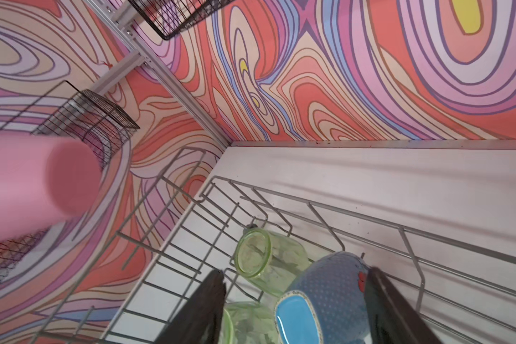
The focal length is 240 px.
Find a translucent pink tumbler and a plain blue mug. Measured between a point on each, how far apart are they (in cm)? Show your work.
Translucent pink tumbler: at (29, 178), depth ~ 16.3 cm
Plain blue mug: at (321, 315), depth ~ 20.0 cm
Gap across the image ~ 23.3 cm
Depth gap = 20.0 - 16.3 = 3.7 cm
Straight-line distance = sqrt(gap across the image**2 + depth gap**2) = sqrt(23.3**2 + 3.7**2) = 23.6 cm
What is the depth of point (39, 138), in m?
0.179
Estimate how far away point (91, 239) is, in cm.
62.1
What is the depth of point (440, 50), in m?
0.360
